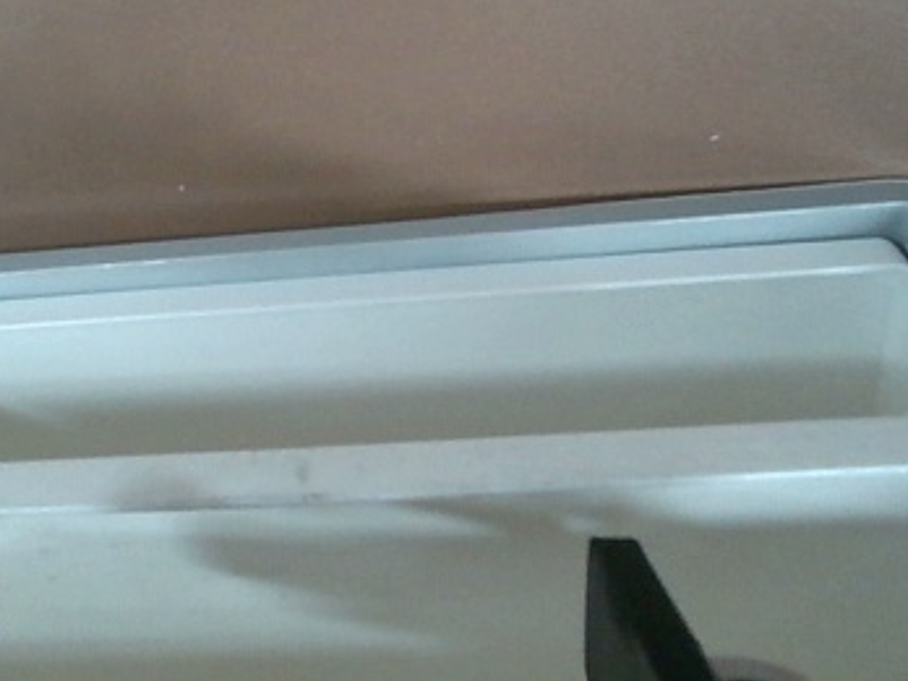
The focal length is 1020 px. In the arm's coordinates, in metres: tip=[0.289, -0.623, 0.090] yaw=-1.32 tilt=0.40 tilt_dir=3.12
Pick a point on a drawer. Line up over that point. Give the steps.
Drawer: pixel (374, 473)
Going straight down, the gripper lands at: (291, 581)
Offset right in the image: about 0.013 m
Offset up in the image: about 0.020 m
Image right, in the arm's axes = (cos(yaw), sin(yaw)) = (cos(-1.32), sin(-1.32)) = (0.248, -0.969)
Image up, in the arm's axes = (-sin(yaw), cos(yaw)) = (0.969, 0.248)
Move = offset right * image right + offset up * image up = 0.013 * (0.248, -0.969) + 0.020 * (0.969, 0.248) = (0.023, -0.008) m
Target = tip + move = (0.289, -0.623) + (0.023, -0.008) = (0.312, -0.631) m
Length of the move = sqrt(0.023^2 + (-0.008)^2) = 0.024 m
Lined up before the move (within 0.02 m)? 0.024 >= 0.02, so no
